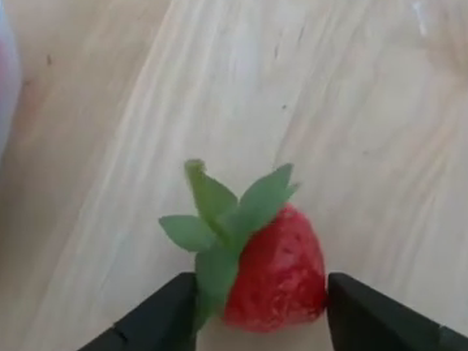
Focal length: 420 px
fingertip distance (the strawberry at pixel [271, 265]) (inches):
0.6
